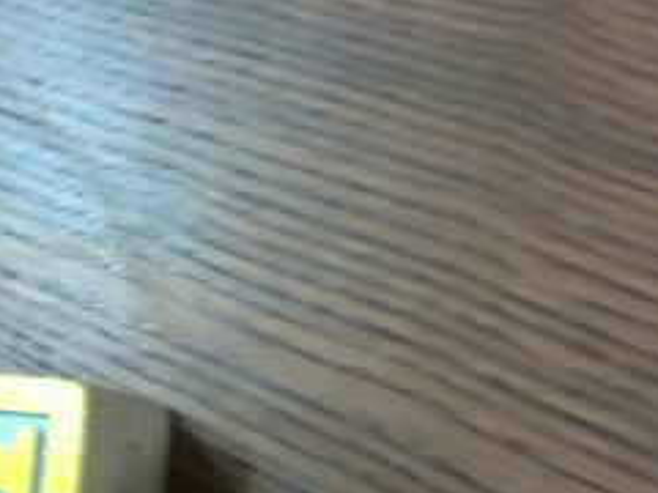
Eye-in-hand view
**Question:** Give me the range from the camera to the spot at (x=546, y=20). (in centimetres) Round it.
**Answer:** Looks like 13 cm.

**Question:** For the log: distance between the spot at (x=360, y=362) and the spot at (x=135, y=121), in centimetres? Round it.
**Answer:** They're about 5 cm apart.

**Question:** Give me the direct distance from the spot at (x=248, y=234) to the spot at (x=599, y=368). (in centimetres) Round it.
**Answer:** I'd say 5 cm.

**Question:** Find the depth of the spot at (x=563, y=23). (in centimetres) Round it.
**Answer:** It's 13 cm away.

